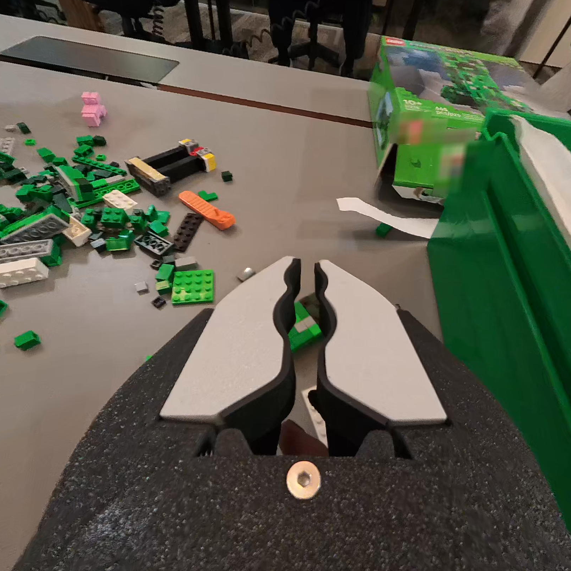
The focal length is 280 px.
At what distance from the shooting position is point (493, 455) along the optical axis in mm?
54

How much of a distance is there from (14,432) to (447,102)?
475mm

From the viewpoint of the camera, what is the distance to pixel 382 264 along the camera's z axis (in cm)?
27.3

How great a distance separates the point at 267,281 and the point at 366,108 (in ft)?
1.57

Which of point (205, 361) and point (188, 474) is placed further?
point (205, 361)

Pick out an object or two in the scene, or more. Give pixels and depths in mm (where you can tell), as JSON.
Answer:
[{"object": "grey table", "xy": [298, 149], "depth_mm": 380}, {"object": "green cardboard box", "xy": [426, 120]}, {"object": "green square plate", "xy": [192, 287], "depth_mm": 246}, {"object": "green plastic bin", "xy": [518, 311], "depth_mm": 136}]

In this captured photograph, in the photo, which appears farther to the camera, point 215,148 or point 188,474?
point 215,148

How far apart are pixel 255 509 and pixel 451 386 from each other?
2.03 inches

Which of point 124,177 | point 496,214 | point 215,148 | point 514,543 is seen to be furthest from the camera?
point 215,148

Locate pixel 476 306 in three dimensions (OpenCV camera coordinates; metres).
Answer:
(0.127, 0.014, 0.179)

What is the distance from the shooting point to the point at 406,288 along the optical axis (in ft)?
0.85

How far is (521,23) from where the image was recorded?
2.34m

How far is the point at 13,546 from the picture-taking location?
15.8cm

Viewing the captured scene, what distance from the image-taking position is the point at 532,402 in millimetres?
122

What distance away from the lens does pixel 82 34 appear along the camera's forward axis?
1.805 feet

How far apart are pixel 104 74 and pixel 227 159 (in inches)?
11.56

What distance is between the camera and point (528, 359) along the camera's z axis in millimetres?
126

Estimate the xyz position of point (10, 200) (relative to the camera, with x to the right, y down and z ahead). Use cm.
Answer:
(-26.6, -8.3, 29.9)
